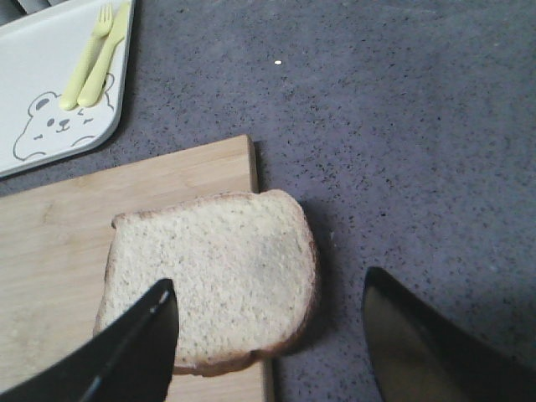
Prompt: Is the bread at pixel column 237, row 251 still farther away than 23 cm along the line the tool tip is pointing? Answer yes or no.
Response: No

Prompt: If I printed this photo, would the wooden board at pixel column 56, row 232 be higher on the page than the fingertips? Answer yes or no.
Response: Yes

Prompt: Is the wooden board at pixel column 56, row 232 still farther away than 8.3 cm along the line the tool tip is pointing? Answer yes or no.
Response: Yes

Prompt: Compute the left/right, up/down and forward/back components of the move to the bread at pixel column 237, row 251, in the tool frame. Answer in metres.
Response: Left: 0.021 m, down: 0.051 m, forward: 0.123 m

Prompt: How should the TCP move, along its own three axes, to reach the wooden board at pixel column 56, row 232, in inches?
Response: Left: 6.6 in, down: 2.9 in, forward: 7.6 in

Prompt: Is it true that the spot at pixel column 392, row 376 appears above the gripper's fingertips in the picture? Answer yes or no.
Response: No

